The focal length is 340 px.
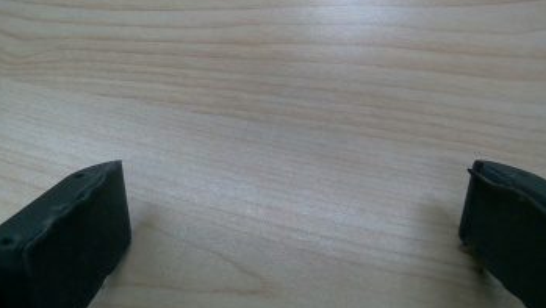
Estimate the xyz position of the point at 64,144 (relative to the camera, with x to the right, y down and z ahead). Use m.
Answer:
(-0.068, -0.003, 0.109)

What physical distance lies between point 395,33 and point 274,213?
87mm

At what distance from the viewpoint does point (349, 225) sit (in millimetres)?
100

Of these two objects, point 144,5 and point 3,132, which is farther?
point 144,5

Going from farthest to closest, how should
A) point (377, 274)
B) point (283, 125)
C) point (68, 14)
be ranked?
1. point (68, 14)
2. point (283, 125)
3. point (377, 274)

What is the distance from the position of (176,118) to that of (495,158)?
0.106m

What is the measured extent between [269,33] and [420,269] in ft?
0.319

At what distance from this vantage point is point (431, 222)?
0.101m

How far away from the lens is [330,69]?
0.125m

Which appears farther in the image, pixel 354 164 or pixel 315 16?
pixel 315 16

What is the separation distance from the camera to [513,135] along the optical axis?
11.5 centimetres

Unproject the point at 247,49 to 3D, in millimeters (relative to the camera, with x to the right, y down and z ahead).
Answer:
(-10, -40, 129)

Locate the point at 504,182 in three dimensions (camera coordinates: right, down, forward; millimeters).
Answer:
(50, 6, 74)

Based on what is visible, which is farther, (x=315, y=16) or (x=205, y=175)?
(x=315, y=16)

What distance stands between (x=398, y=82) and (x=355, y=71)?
0.016 meters

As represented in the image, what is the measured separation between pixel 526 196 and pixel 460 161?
44mm

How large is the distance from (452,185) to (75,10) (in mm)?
156

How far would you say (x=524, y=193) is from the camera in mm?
69

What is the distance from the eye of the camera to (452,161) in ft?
0.362

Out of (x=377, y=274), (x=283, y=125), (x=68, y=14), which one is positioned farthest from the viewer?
(x=68, y=14)

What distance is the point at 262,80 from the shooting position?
4.82 inches

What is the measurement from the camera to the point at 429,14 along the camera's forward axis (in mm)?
139

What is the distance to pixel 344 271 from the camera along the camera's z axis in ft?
0.308
